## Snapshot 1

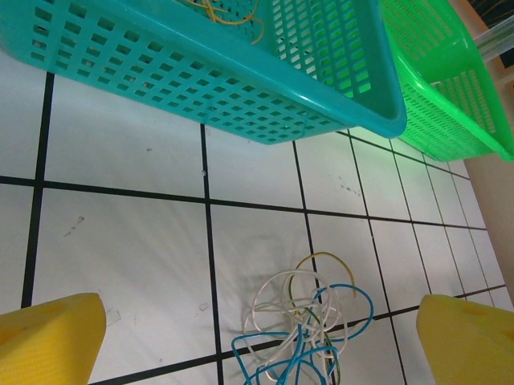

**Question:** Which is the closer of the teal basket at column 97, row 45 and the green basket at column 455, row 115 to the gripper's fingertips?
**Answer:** The teal basket

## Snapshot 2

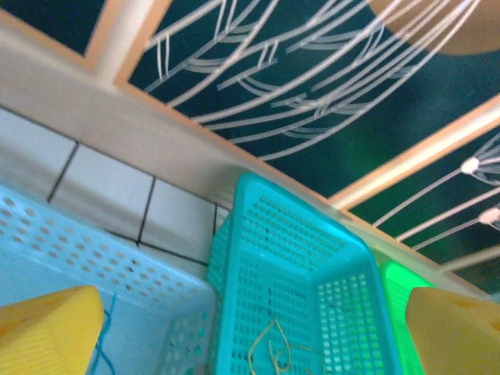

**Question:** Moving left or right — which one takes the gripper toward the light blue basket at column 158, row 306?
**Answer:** Left

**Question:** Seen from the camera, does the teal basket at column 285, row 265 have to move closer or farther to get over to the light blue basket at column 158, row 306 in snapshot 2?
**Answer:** Closer

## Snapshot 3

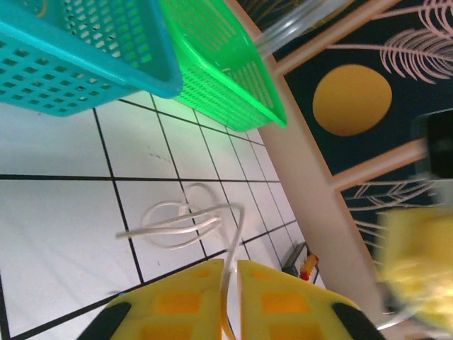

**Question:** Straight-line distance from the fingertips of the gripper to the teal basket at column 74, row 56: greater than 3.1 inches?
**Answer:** Yes

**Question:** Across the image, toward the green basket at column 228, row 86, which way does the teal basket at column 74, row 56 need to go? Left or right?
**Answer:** Right

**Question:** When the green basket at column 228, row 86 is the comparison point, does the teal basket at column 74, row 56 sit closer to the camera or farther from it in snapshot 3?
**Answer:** Closer

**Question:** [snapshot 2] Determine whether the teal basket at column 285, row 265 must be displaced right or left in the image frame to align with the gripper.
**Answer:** Left

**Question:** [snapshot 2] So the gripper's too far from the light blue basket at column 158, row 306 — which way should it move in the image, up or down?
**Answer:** Down

